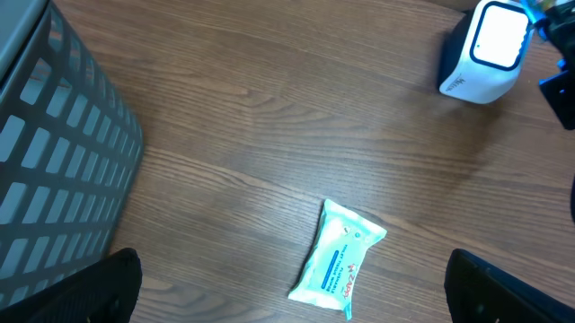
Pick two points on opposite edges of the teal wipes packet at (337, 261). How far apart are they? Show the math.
Actual size ≈ 12.3 cm
Endpoints: (321, 306), (356, 214)
Size in pixels = √((356 − 321)² + (306 − 214)²) = 98 px
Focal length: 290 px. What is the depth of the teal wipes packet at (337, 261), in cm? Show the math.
Depth = focal length × actual size / size in pixels = 290 × 12.3 / 98 = 36.4 cm
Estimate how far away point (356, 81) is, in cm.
44.9
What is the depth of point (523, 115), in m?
0.46
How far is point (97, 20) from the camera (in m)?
0.43
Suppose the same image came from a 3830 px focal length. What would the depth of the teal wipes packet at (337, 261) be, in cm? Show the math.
Depth = focal length × actual size / size in pixels = 3830 × 12.3 / 98 = 480.7 cm
